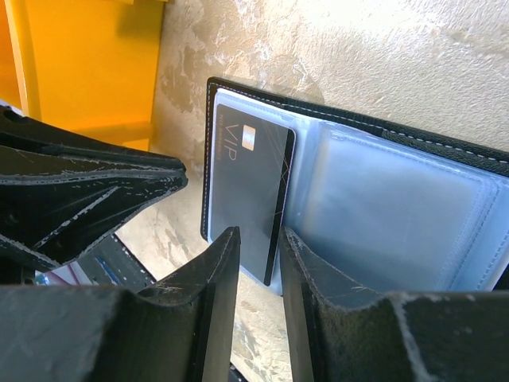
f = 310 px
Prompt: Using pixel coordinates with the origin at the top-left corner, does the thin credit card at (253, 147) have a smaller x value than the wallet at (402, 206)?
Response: yes

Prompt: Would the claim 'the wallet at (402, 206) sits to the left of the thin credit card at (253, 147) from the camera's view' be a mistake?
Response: yes

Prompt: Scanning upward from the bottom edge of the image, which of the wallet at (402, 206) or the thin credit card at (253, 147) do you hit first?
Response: the wallet

